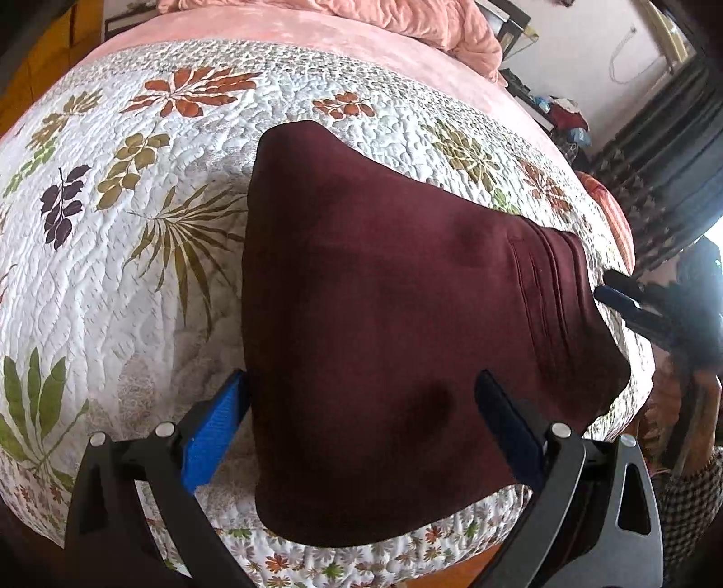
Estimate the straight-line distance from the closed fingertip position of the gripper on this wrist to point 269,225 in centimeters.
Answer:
8.7

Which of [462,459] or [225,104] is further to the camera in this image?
[225,104]

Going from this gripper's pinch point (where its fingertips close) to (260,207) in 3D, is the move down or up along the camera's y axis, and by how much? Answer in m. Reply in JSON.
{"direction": "up", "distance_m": 0.085}

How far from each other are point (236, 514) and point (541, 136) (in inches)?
46.61

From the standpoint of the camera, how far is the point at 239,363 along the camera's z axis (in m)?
0.15

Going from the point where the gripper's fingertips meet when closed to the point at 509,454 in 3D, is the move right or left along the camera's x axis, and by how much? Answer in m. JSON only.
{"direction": "right", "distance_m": 0.050}

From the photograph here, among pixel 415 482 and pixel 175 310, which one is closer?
pixel 415 482

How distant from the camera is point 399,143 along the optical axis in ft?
0.96

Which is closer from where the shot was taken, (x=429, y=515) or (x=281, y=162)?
(x=429, y=515)

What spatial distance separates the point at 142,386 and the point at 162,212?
12.2 cm

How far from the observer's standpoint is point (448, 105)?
440 mm

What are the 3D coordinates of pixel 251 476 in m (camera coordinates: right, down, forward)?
(-0.061, 0.097, 0.119)

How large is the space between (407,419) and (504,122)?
0.77m

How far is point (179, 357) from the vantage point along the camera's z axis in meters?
0.13

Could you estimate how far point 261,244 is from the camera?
0.13m

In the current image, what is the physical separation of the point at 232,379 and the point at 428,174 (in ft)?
0.93

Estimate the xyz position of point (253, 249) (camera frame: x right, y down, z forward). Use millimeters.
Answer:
(-58, -25, 136)

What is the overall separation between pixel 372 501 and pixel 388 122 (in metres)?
0.38

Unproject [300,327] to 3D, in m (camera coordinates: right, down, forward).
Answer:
(-0.026, 0.012, 0.111)

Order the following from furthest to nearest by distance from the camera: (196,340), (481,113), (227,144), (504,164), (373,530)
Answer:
(481,113), (504,164), (227,144), (196,340), (373,530)

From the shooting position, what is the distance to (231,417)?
0.296 feet

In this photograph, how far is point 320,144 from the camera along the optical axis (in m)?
0.16

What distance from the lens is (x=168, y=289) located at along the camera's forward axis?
0.14 meters

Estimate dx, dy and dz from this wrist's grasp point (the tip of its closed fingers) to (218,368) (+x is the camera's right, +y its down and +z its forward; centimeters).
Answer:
(-8.3, 0.6, 0.9)

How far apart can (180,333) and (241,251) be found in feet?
0.22

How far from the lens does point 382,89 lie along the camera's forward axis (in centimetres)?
35.8

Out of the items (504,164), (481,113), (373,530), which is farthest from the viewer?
(481,113)
